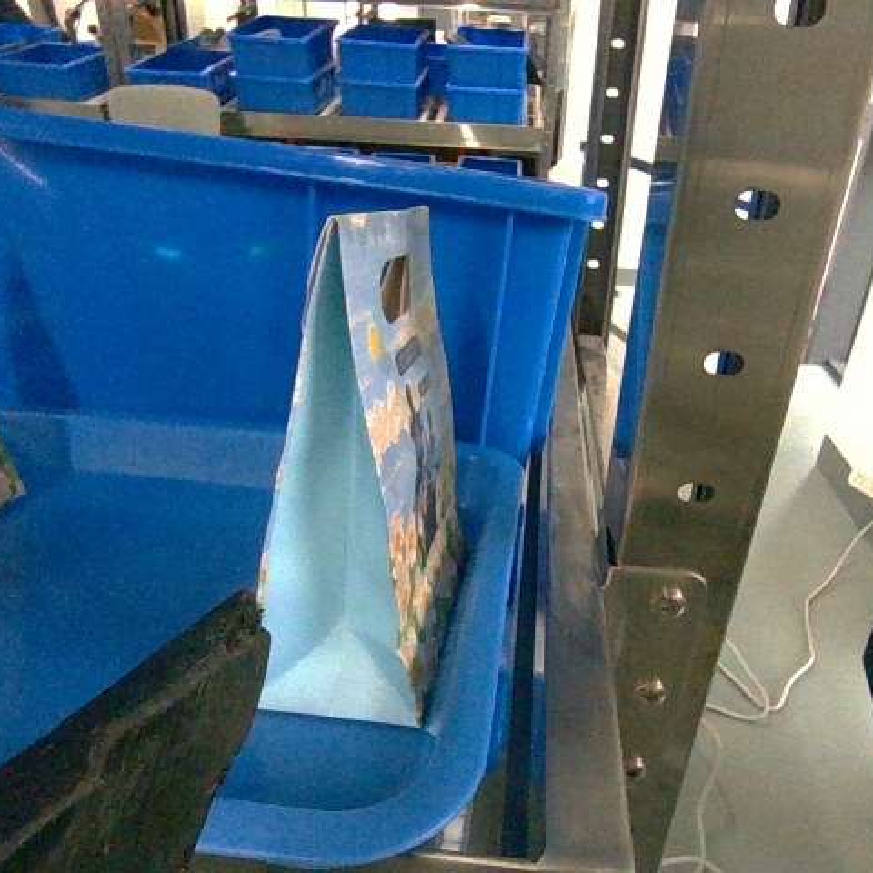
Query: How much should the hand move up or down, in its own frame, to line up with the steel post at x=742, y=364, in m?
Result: The gripper's vertical error to the steel post at x=742, y=364, expressed in its own frame, is 0.023 m down.
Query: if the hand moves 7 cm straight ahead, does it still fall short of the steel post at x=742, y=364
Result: Yes
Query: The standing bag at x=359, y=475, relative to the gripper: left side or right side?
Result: left
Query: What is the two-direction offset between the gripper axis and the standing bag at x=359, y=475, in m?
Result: Move the gripper 0.052 m left and 0.044 m down.
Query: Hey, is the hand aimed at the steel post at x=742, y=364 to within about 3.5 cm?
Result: No
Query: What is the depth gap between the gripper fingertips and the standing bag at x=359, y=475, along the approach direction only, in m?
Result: Something like 0.107 m.
